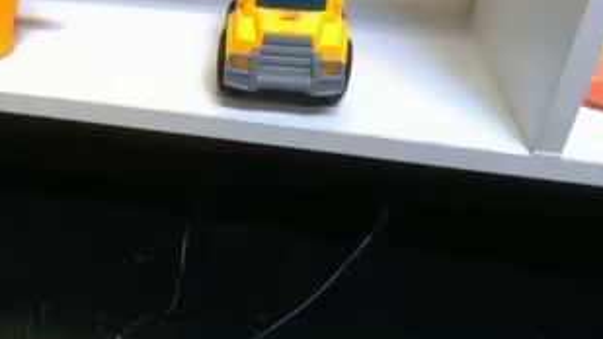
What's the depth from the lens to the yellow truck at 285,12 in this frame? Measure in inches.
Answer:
11.5 in
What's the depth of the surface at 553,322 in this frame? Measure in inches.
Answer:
13.4 in
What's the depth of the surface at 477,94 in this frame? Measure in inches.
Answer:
13.8 in
